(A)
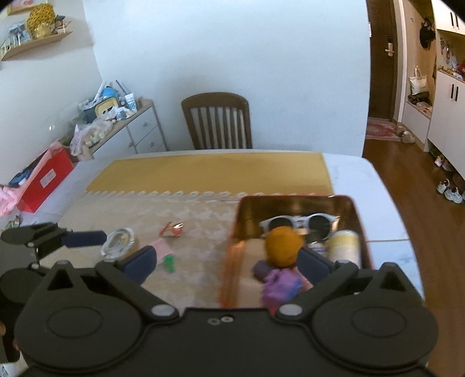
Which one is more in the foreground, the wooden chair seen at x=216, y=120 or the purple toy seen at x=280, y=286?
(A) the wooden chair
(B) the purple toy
(B)
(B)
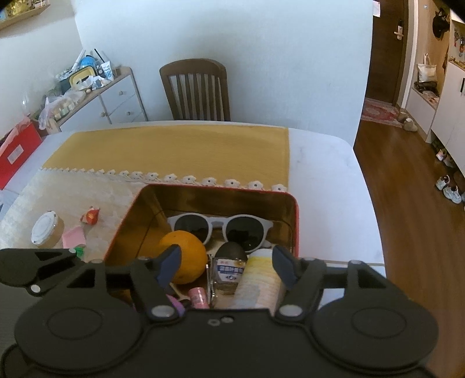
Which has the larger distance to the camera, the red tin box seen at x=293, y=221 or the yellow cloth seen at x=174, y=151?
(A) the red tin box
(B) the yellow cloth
(B)
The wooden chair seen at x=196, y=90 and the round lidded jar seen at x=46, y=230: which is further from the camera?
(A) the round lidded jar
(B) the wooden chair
(B)
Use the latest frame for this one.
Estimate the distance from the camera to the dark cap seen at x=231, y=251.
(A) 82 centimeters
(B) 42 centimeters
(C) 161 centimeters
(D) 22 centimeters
(D)
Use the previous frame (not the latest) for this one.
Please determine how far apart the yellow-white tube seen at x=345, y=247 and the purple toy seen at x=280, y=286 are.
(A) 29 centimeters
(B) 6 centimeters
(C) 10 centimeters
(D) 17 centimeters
(C)
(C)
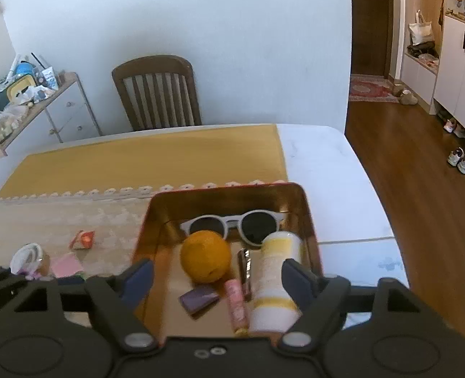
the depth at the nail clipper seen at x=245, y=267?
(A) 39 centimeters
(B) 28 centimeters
(B)
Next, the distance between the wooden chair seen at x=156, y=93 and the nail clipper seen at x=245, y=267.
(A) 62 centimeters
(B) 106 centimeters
(B)
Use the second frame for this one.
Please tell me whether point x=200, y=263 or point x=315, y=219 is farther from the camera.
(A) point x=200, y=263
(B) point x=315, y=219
(B)
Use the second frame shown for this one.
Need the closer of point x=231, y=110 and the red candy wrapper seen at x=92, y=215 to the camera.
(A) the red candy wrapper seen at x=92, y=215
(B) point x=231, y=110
(A)
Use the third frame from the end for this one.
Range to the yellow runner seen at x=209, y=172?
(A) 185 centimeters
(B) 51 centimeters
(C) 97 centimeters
(B)
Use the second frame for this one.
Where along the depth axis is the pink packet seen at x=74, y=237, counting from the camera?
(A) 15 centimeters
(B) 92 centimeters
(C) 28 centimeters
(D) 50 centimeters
(C)
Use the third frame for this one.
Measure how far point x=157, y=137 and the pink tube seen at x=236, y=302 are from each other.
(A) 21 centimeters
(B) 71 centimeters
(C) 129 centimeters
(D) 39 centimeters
(D)
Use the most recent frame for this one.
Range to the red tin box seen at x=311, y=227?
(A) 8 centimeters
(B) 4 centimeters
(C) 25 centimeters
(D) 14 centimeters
(C)
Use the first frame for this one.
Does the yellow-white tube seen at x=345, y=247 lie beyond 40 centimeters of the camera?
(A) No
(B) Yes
(A)
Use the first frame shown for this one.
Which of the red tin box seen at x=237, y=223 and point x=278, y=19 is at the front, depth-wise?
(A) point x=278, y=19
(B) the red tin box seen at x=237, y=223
(B)
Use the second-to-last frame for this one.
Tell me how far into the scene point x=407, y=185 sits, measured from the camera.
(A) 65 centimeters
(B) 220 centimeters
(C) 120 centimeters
(C)
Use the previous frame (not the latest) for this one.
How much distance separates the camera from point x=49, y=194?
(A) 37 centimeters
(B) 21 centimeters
(A)
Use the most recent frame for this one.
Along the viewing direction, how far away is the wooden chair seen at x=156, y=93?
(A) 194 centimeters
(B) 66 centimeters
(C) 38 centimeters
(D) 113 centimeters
(D)
